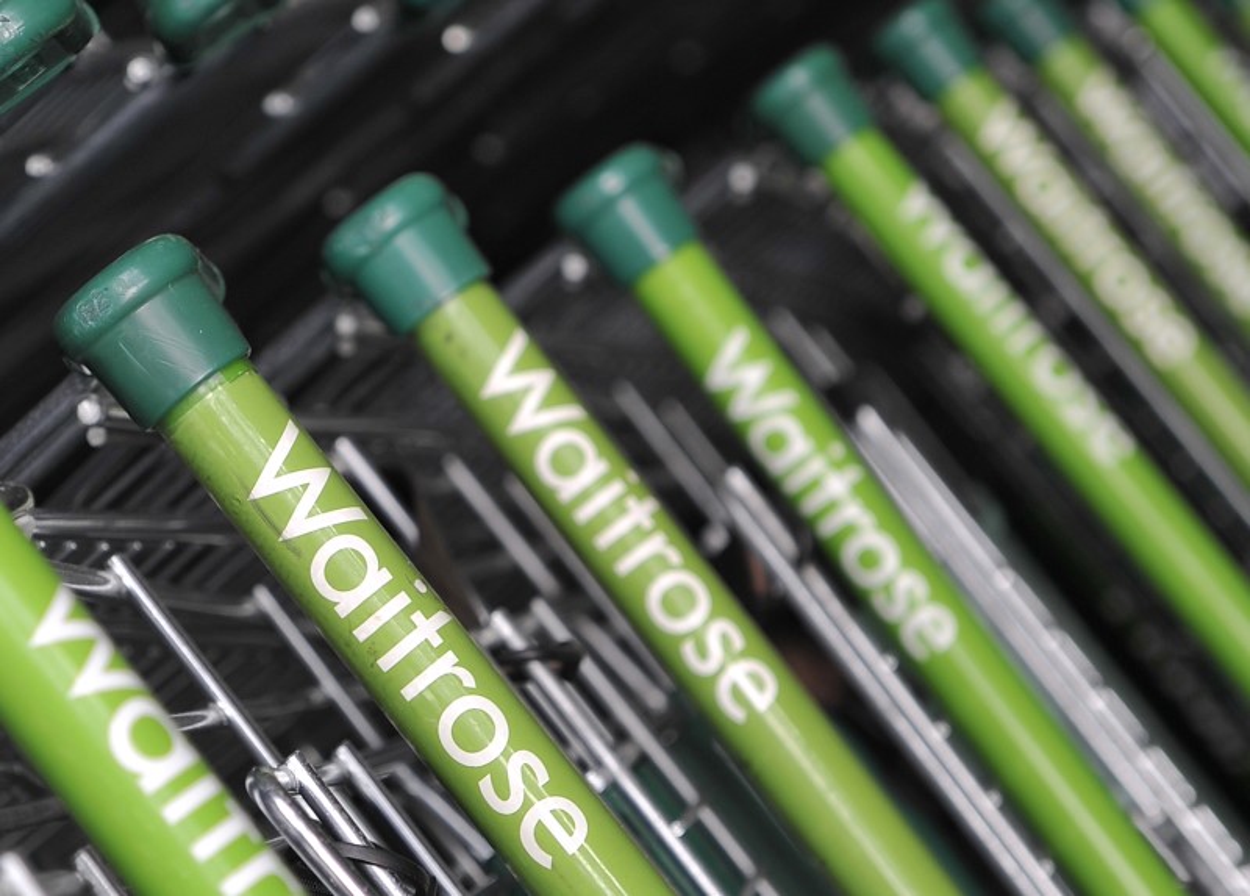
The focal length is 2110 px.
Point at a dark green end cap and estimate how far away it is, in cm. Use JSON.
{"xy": [152, 327], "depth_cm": 48.5}
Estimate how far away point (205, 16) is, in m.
0.540
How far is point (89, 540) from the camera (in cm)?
53.8
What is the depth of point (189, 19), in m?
0.539
